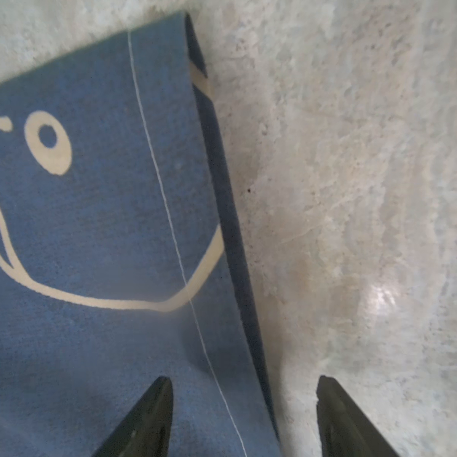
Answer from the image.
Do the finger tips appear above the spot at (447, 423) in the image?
yes
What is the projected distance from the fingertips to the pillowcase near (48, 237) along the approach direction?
0.032 m
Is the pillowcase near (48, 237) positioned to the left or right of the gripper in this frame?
left
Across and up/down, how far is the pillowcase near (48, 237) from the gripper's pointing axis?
left 0.084 m and up 0.040 m
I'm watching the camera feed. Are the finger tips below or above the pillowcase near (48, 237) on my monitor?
below
